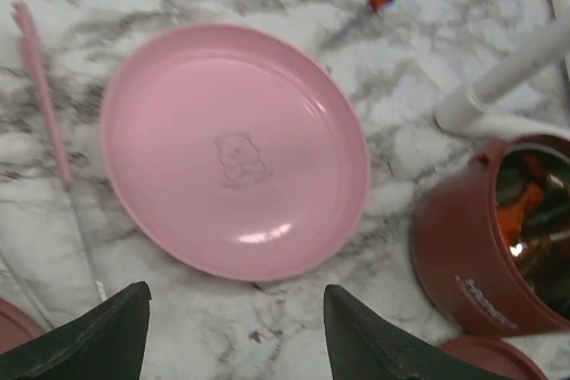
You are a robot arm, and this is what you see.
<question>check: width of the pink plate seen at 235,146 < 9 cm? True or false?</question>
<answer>False</answer>
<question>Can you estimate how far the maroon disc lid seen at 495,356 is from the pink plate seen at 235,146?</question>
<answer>27.4 cm</answer>
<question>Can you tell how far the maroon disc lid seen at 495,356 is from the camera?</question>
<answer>36.3 cm</answer>
